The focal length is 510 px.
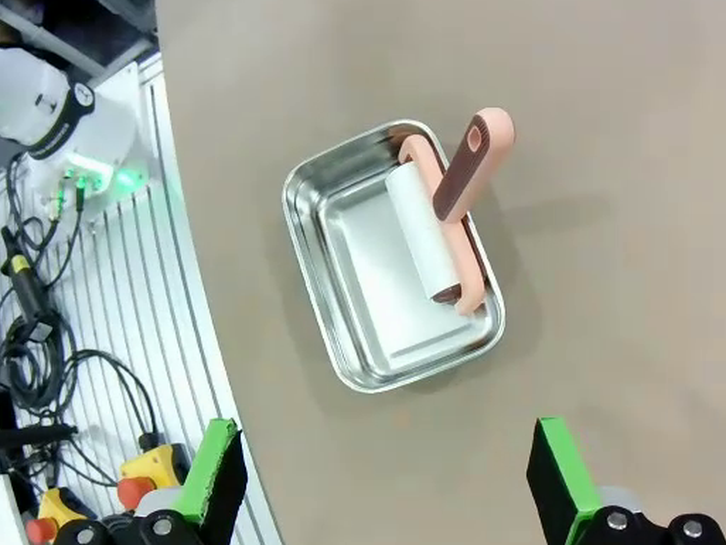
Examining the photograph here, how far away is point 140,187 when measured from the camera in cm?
69.9

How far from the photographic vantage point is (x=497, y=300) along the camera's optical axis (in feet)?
1.088

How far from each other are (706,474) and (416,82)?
0.412 meters

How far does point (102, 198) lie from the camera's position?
707mm

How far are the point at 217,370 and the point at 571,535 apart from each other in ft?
1.863

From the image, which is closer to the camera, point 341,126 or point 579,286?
point 579,286

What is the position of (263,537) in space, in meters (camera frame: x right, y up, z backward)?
(-0.125, -0.320, -0.560)

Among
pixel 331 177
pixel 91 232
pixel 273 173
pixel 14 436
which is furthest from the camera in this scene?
pixel 91 232

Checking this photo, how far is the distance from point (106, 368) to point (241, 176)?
1.286 ft

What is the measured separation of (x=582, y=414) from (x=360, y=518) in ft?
0.647

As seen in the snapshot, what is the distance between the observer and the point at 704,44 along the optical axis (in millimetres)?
363

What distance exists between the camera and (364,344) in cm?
40.6

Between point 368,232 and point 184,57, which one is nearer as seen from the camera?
point 368,232

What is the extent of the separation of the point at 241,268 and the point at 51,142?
0.389 metres

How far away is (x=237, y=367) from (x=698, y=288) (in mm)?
394

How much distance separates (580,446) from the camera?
1.136ft

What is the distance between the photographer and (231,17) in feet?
1.710

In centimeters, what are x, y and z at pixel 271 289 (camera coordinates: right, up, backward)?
(-8.1, -1.4, -44.6)

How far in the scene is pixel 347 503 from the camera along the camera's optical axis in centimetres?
39.2

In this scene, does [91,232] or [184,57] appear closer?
[184,57]

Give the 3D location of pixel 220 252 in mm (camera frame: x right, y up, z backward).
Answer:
(-134, 19, -468)

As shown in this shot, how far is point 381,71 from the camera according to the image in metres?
0.451

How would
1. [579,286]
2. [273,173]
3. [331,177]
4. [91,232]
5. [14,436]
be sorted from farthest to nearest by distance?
[91,232]
[14,436]
[273,173]
[331,177]
[579,286]
